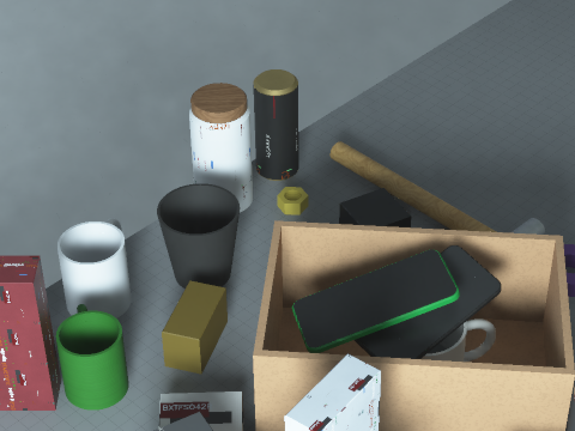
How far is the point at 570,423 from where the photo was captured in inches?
50.52

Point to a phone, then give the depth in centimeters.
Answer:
[375,301], 135.9 centimeters

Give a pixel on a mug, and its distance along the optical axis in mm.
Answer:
(96, 371), 1366 mm

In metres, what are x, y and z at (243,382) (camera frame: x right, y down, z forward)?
(-0.046, 0.174, 1.427)

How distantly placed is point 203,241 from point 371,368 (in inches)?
13.94

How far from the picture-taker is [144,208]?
2.719 m

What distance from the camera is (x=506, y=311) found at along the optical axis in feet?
4.866

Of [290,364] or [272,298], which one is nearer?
[290,364]

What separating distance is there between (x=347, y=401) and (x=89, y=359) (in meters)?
0.323

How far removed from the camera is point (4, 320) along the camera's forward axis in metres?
1.319

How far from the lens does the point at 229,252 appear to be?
1.512 m

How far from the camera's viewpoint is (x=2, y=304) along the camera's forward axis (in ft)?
4.285

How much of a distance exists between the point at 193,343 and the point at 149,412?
0.084 meters

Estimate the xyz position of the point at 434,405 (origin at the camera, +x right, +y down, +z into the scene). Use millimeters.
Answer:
(140, 182, 1309)

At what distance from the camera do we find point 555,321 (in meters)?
1.376

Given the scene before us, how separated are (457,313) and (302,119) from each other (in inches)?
64.15

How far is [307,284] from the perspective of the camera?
148.5cm

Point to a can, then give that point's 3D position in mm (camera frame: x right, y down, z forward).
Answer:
[276, 125], at (-14, -107, 1633)
